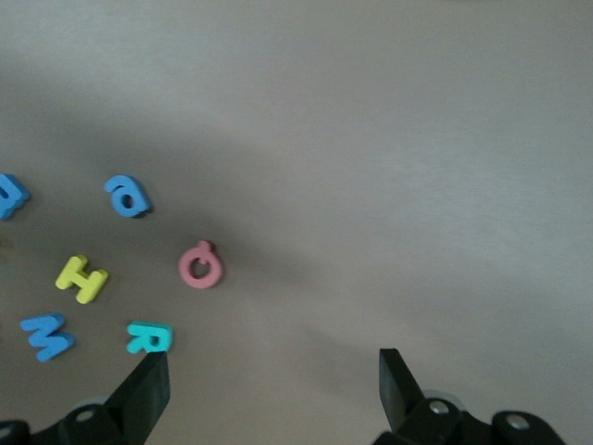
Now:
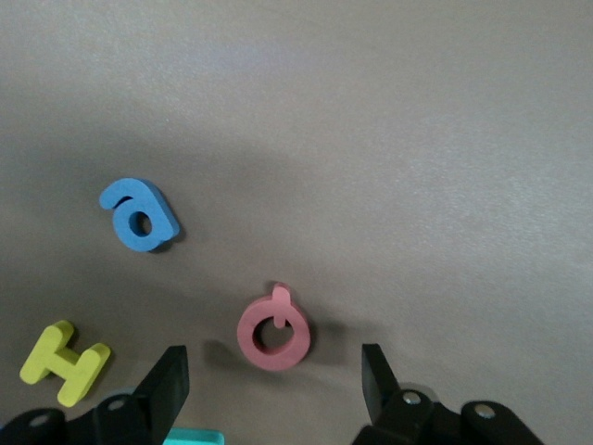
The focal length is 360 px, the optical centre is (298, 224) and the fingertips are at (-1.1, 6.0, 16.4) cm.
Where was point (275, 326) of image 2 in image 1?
[200, 263]
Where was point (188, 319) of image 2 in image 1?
[152, 257]
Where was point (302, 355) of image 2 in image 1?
[217, 280]
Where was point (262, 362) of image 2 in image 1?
[193, 283]
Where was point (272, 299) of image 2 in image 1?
[199, 248]
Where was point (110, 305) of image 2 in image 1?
[108, 247]
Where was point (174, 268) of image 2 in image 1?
[146, 227]
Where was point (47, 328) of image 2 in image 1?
[72, 257]
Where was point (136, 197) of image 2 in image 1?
[126, 186]
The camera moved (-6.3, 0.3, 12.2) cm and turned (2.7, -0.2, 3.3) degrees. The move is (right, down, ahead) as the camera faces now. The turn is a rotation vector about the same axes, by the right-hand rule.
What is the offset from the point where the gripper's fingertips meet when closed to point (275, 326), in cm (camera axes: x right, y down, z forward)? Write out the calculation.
Match in image 1: (200, 263)
Lens distortion: small
With the camera's turn undone = (200, 263) rotated by (-2.7, 0.2, -3.3) degrees = (204, 286)
Parallax in x = 204 - 275 = -71 px
Pixels from centre = 204 - 298 = -94 px
Depth = (focal length * move right - pixels from centre * move ahead) / parallax = (360 * (-6.3) - (-94) * 12.2) / (-71) = (-2268 - (-1146.8)) / (-71) = -1121.2 / (-71) = 15.8 cm
Right of the camera = (x - centre x) * depth / focal length = (275 - 298) * 15.8 / 360 = -1.0 cm
Down from the camera = (y - centre y) * depth / focal length = (326 - 224) * 15.8 / 360 = 4.5 cm
Offset = (right, down, depth) - fingertips = (-1.0, 4.5, 15.8) - (-1.1, 6.0, 16.4) = (0.1, -1.5, -0.6) cm
If I closed now, would that point be between the fingertips? maybe
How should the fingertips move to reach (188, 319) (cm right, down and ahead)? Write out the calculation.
Match in image 1: (152, 257)
Lens distortion: small
With the camera's turn undone = (152, 257) rotated by (-2.7, 0.2, -3.3) degrees = (155, 283)
Parallax in y = 283 - 319 = -36 px
Pixels from centre = 283 - 224 = 59 px
Depth = (focal length * move down - pixels from centre * move ahead) / parallax = (360 * 0.3 - 59 * 12.2) / (-36) = (108 - 719.8) / (-36) = -611.8 / (-36) = 17.0 cm
Right of the camera = (x - centre x) * depth / focal length = (188 - 298) * 17.0 / 360 = -5.2 cm
Down from the camera = (y - centre y) * depth / focal length = (319 - 224) * 17.0 / 360 = 4.5 cm
Offset = (right, down, depth) - fingertips = (-5.2, 4.5, 17.0) - (-1.1, 6.0, 16.4) = (-4.1, -1.5, 0.6) cm
If I closed now, would that point be between the fingertips? maybe
